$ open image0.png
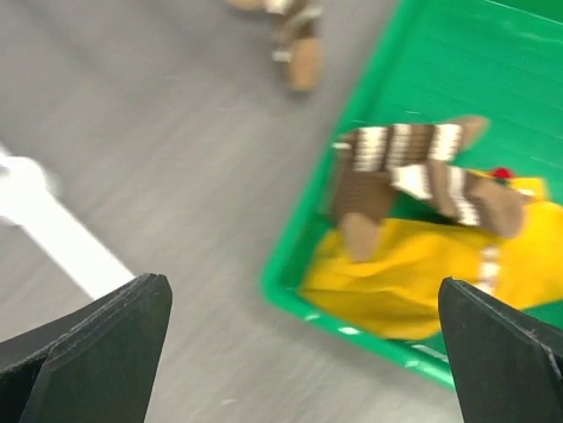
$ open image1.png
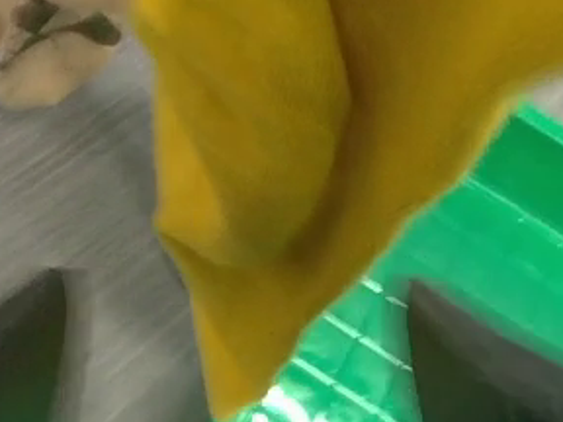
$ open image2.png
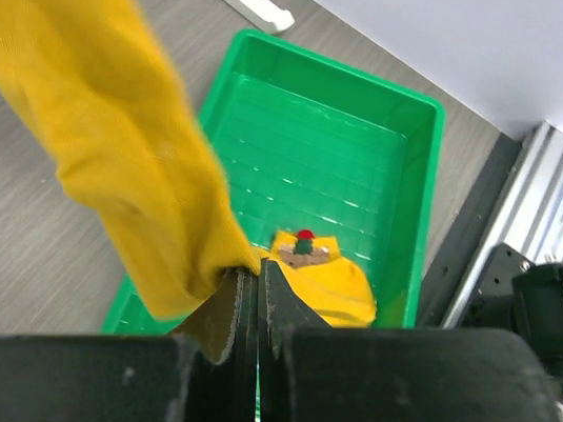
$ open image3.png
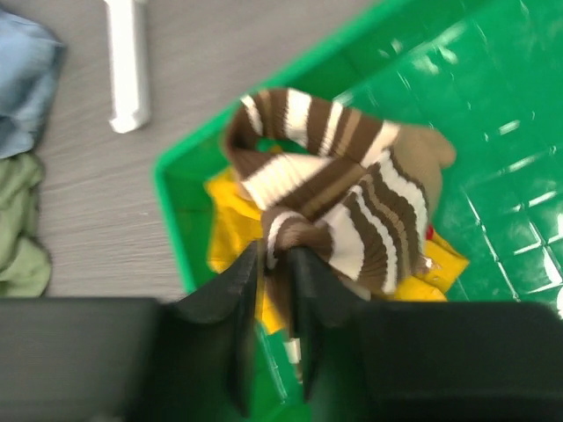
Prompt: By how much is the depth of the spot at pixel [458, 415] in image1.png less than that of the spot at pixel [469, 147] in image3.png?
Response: 13.8 cm

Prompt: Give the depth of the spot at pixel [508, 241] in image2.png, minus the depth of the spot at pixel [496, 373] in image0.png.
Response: 39.2 cm

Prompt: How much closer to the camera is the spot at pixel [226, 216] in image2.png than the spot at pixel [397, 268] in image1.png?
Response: 26.9 cm

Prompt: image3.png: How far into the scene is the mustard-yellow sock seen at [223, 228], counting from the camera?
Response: 30.8 cm

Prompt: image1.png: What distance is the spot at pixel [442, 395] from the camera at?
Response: 10.9 cm

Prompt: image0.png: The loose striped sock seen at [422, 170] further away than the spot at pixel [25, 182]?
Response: No

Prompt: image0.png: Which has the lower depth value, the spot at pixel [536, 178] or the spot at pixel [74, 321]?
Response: The spot at pixel [74, 321]

